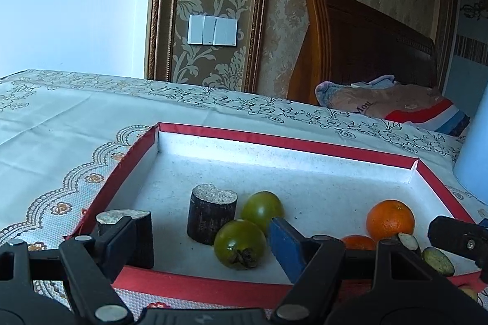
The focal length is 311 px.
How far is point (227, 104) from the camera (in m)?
0.52
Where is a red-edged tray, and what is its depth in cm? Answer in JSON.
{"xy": [202, 286], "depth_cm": 15.3}
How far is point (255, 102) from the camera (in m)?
0.55
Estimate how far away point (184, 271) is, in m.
0.19
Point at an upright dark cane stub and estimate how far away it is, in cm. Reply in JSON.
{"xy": [211, 213], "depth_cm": 20.8}
